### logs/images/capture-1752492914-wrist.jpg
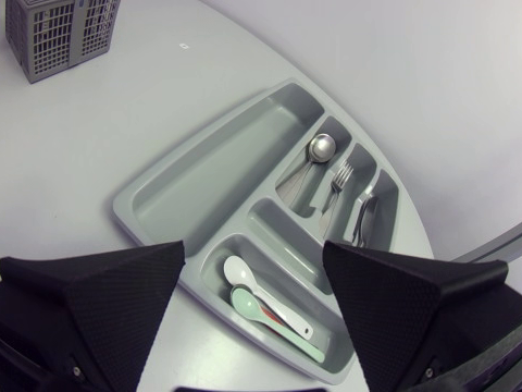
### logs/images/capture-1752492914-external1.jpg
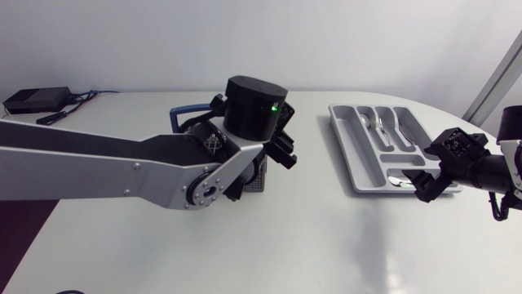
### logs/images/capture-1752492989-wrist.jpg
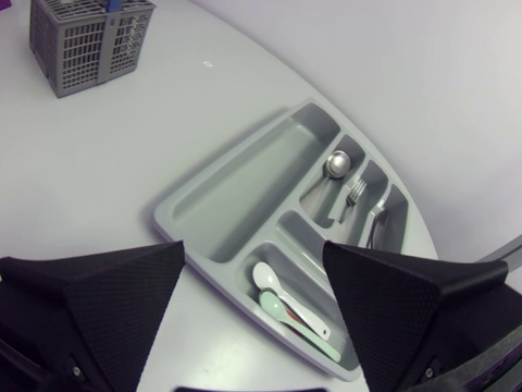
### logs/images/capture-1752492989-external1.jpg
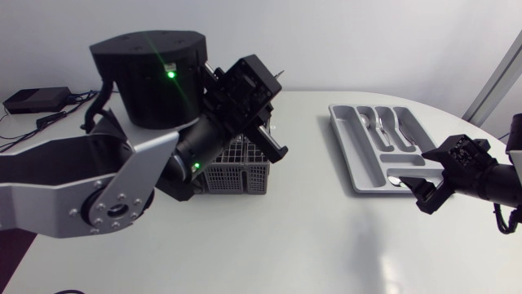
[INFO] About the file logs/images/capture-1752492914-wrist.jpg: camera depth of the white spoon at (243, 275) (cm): 23.0
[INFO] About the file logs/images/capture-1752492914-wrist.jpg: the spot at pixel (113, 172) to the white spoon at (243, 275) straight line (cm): 16.7
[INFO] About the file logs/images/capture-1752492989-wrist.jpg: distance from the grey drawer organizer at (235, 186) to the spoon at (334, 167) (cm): 19.4
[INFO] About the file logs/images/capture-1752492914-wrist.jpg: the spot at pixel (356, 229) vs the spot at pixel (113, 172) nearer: spot at pixel (113, 172)
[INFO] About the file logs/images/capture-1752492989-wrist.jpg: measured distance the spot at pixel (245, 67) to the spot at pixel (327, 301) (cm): 48.2
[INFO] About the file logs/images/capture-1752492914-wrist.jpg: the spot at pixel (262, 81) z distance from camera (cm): 45.1
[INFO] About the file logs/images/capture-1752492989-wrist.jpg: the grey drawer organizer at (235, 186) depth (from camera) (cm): 30.7
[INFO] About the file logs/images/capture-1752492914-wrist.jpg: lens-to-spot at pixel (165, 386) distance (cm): 15.1
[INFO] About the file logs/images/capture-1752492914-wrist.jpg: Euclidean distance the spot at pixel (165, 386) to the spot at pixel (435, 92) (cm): 71.7
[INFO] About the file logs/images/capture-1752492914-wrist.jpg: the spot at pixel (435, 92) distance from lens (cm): 45.3
